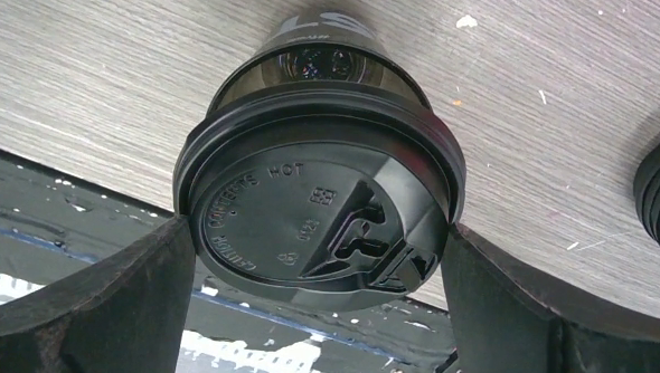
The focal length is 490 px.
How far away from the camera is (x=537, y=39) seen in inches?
9.89

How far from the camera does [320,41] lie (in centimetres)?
15.6

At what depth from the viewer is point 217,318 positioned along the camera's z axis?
0.38 metres

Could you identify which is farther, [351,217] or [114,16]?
[114,16]

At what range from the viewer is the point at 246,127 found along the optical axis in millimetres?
129

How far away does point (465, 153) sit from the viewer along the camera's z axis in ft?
0.96

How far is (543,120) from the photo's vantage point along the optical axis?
0.28m

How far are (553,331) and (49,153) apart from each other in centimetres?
30.2

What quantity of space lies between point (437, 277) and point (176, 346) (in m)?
0.26

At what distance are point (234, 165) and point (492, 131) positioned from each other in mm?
200

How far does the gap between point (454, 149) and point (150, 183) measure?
0.746ft

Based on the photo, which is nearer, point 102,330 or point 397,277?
point 102,330

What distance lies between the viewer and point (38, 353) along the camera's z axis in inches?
2.56

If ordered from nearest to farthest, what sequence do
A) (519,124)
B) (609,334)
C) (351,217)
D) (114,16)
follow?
(609,334)
(351,217)
(114,16)
(519,124)

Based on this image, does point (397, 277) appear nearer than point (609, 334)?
No

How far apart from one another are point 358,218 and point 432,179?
0.075ft

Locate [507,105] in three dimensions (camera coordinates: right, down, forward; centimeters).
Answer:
(10.1, -4.6, 27.4)

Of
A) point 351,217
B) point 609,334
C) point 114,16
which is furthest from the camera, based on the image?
point 114,16

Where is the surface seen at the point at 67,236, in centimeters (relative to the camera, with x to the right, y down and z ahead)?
(-18.0, 3.4, 33.2)

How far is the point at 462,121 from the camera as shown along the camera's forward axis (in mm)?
280

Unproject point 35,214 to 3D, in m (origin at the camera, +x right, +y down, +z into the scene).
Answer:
(-0.196, 0.019, 0.321)

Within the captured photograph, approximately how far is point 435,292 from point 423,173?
25.8cm

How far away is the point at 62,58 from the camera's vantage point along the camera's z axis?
257mm
